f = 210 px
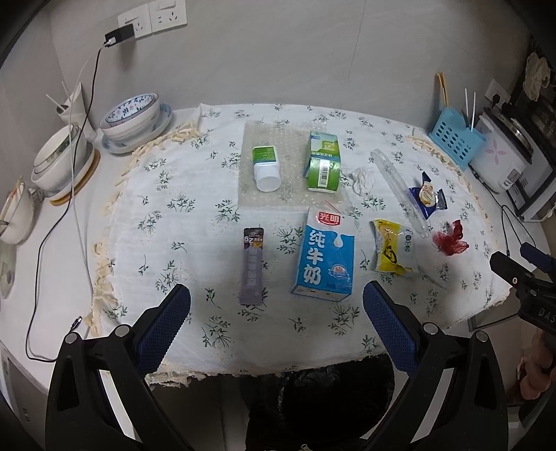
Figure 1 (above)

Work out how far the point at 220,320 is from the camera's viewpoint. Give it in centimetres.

approx. 23.3 centimeters

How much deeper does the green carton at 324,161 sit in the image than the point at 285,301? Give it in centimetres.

approx. 5.7 centimeters

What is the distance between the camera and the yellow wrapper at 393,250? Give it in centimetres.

approx. 29.0 centimeters

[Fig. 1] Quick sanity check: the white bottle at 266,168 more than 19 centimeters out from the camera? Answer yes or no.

yes

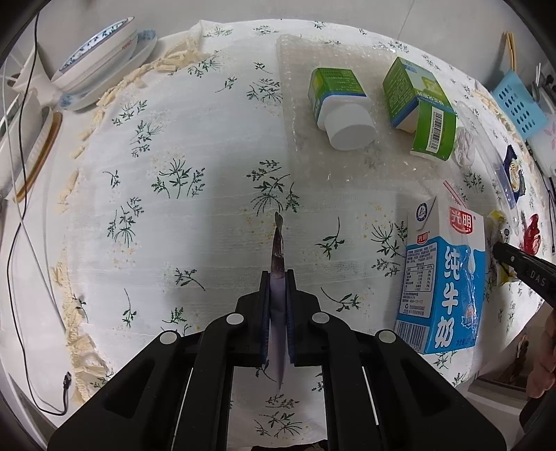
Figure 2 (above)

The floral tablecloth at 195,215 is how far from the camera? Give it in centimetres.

approx. 14.9 centimeters

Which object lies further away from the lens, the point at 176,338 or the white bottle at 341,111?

the white bottle at 341,111

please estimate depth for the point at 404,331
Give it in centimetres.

approx. 11.9 centimeters

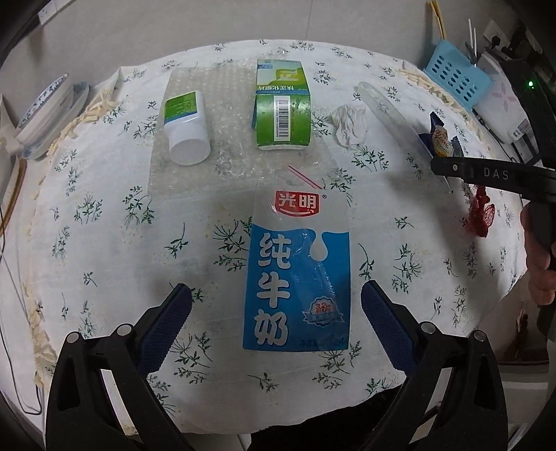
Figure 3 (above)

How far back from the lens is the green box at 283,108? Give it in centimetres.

approx. 16.3 centimeters

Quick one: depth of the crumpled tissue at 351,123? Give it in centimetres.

approx. 19.7 centimeters

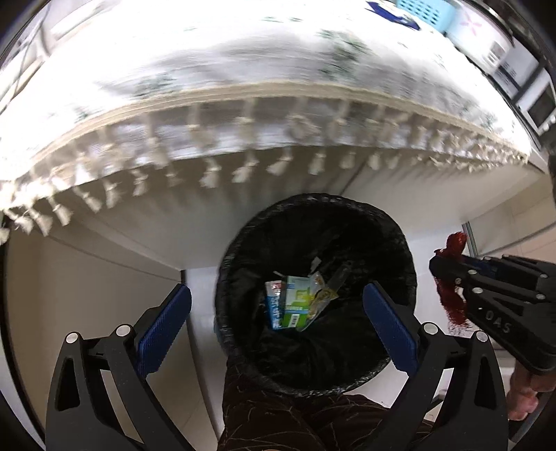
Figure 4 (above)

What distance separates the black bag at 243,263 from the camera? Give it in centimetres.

approx. 28.1 centimeters

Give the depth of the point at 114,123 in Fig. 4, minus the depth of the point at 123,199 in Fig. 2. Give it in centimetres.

-6.4 centimeters

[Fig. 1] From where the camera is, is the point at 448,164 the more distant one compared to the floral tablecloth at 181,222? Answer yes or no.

yes

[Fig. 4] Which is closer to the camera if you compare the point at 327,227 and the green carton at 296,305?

the point at 327,227

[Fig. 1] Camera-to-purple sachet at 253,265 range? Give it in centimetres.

approx. 27.0 centimeters

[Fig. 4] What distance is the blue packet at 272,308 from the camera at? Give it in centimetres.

approx. 43.3 centimeters

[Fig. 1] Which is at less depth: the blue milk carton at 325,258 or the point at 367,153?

the blue milk carton at 325,258

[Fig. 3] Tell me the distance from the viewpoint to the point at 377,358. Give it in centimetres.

approx. 14.3 centimeters

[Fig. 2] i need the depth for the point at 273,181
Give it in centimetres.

approx. 15.6 centimeters

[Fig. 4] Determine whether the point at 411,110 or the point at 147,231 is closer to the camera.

the point at 411,110

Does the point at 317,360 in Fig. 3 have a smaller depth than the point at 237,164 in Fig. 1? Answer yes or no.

yes

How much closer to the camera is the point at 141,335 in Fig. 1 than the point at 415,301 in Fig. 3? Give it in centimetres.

9.8 centimeters

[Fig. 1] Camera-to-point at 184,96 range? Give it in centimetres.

approx. 43.6 centimeters

